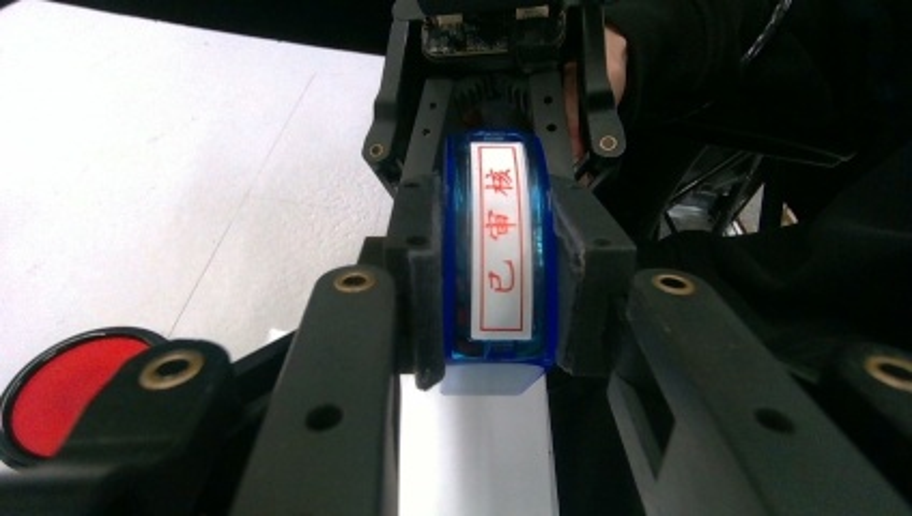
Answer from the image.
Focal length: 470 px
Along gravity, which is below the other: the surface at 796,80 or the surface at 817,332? surface at 817,332
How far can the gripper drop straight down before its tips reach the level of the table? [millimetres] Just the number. 147
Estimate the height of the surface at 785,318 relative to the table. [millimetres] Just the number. 22
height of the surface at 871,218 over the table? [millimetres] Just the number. 82
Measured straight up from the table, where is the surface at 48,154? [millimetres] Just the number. 0
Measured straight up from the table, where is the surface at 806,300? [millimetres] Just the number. 36
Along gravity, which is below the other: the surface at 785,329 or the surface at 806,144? surface at 785,329
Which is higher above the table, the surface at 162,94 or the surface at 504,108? surface at 504,108
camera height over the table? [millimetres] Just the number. 221
